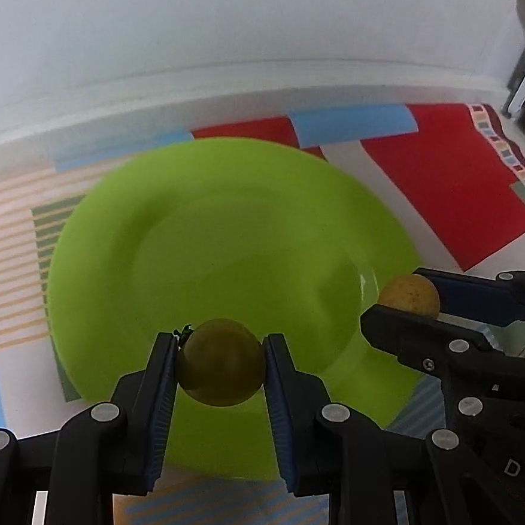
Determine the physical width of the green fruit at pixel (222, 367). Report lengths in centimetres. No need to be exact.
3 cm
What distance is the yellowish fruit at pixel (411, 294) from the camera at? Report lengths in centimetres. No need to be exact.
13 cm
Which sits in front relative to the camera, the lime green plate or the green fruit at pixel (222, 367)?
The green fruit
